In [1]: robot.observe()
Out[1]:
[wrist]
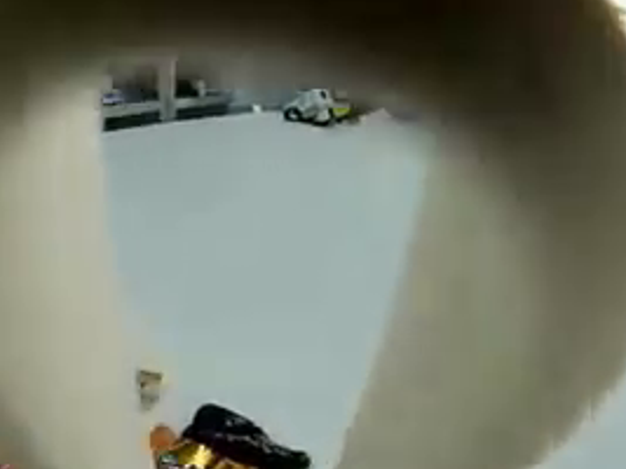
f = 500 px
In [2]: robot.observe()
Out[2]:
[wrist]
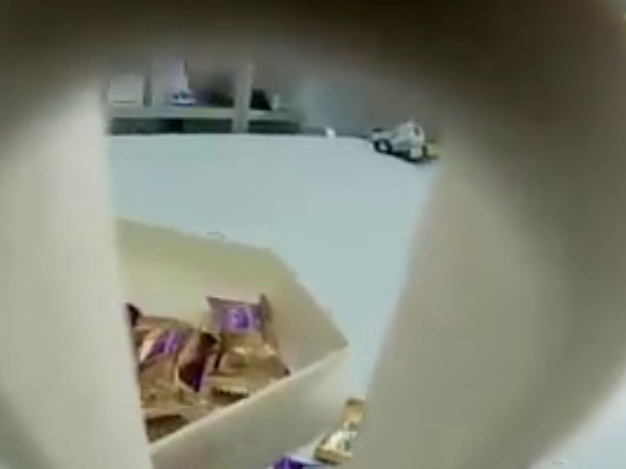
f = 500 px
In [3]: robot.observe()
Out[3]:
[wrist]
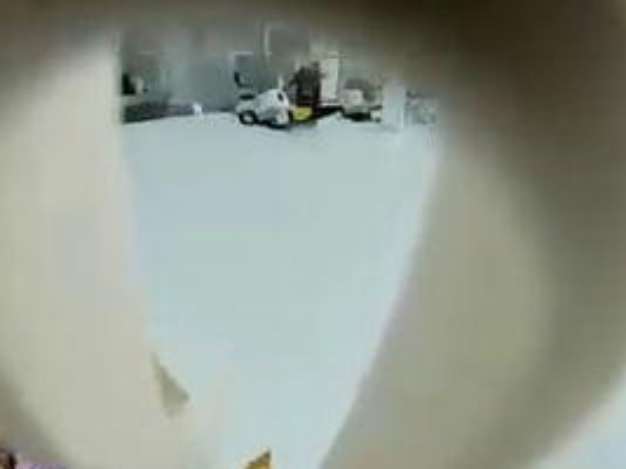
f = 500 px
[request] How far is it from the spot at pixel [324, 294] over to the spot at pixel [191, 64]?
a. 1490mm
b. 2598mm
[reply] b
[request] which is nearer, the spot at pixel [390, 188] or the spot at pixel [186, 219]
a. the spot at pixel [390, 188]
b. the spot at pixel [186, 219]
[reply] b
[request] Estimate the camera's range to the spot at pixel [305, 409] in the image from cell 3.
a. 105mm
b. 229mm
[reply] b
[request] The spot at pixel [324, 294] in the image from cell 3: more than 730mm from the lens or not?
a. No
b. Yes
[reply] a
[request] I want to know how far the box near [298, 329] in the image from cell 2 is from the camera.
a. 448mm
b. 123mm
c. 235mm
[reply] c
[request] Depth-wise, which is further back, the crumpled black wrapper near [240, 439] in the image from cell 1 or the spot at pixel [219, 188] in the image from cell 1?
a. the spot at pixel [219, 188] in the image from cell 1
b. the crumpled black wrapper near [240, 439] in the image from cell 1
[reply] a
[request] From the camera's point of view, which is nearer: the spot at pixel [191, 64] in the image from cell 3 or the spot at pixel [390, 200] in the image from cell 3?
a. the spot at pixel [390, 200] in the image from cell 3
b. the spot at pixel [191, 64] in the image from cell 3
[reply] a
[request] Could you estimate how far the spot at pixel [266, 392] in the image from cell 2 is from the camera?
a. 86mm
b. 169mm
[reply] b
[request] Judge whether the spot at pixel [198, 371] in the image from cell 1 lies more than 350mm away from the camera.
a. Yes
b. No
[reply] b
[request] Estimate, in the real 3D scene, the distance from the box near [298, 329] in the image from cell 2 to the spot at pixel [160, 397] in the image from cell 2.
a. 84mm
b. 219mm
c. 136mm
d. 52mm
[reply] a
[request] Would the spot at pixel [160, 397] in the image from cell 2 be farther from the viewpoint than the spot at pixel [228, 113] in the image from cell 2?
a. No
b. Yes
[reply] a
